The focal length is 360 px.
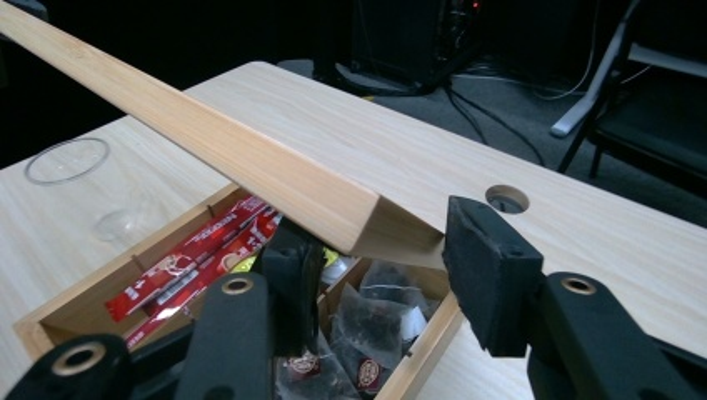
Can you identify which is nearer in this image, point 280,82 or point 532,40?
point 280,82

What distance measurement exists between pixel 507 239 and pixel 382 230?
0.083 ft

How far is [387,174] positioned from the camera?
463 millimetres

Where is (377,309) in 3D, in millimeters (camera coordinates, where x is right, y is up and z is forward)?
(18, -78, 257)

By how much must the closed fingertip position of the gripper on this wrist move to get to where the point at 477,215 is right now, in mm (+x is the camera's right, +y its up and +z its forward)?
(20, 3, -27)

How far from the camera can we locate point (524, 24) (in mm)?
1634

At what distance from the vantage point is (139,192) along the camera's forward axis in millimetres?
446

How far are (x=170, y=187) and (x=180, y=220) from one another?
0.168 meters

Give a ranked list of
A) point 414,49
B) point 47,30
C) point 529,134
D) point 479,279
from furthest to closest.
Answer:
point 414,49
point 529,134
point 47,30
point 479,279

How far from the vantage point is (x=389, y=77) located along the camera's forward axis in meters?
1.932

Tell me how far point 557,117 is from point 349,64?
3.533ft

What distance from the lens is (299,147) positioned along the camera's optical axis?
1.669ft

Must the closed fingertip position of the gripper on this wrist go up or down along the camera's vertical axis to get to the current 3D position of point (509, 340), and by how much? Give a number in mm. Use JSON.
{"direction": "down", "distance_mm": 22}

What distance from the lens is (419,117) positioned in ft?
5.682

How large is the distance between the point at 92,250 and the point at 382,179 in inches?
13.12

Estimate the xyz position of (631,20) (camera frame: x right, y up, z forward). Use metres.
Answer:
(0.616, 0.396, 0.797)

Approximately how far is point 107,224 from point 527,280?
42.4 centimetres

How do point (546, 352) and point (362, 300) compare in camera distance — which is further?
point (362, 300)

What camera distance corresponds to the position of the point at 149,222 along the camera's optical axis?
0.410 m

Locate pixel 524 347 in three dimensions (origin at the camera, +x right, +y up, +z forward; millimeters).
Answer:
(35, -30, 74)

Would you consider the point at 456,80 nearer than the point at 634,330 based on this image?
No

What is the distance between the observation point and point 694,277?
34.8 cm

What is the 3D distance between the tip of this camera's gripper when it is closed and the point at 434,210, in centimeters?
31.6

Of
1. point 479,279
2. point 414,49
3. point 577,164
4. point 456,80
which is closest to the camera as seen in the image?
point 479,279

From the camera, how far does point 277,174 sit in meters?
0.079

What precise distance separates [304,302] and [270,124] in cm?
51.2

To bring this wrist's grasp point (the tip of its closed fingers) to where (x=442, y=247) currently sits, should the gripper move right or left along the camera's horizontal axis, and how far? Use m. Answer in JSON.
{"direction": "right", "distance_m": 0.018}
